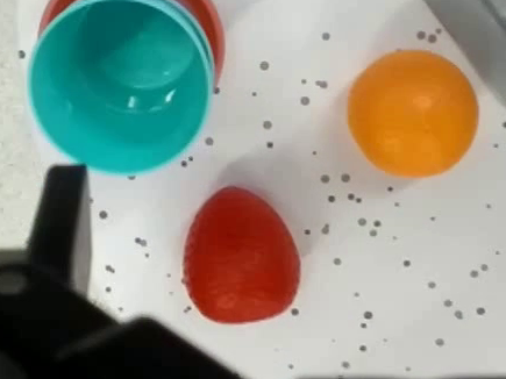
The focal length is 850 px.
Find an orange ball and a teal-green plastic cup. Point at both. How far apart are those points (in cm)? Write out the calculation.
Orange ball: pixel (410, 106), depth ≈ 26.8 cm
Teal-green plastic cup: pixel (120, 57), depth ≈ 28.9 cm
Difference in the image plane ≈ 9.4 cm
Depth difference = 28.9 − 26.8 = 2.1 cm
Distance = √(difference in the image plane² + depth difference²) = √(9.4² + 2.1²) = 9.6 cm
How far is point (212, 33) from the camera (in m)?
0.27
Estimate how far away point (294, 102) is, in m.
0.31
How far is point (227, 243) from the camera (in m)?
0.29
